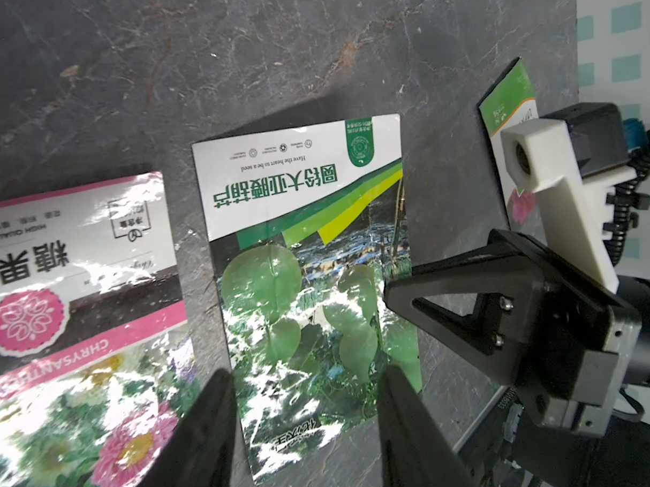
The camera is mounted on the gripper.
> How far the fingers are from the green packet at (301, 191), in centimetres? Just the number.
11.4
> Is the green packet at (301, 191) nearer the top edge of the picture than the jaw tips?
yes
